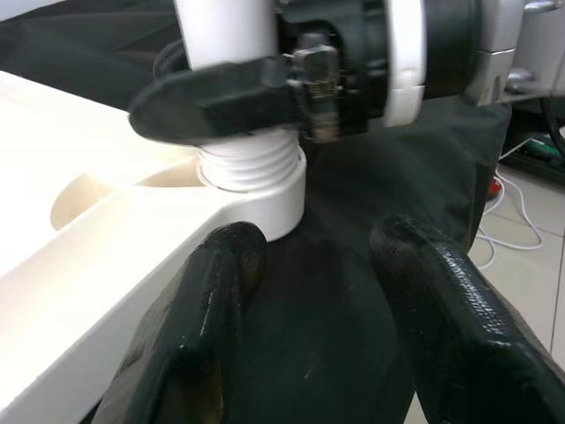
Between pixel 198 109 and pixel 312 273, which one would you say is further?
pixel 312 273

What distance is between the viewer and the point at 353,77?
117 mm

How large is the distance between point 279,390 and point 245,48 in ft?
0.410

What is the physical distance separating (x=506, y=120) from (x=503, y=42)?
0.181m

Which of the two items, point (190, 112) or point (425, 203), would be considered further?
point (425, 203)

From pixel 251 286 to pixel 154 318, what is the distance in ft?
0.100

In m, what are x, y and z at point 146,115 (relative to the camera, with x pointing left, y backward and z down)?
(0.050, -0.128, -0.035)

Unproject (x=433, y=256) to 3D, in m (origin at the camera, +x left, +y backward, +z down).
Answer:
(-0.029, -0.069, 0.009)

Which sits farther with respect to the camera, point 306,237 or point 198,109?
point 306,237

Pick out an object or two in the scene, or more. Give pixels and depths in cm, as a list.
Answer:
- round corner socket (265, 216): 16.4 cm
- ribbed white collar (252, 172): 14.6 cm

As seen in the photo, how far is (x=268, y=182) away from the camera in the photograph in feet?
0.500

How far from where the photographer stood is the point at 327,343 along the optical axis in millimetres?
147

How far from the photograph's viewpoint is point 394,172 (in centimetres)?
22.3

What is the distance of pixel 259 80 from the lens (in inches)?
4.54

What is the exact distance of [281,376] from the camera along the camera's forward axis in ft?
0.452

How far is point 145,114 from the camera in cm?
12.8

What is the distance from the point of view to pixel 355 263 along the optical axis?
6.85 inches
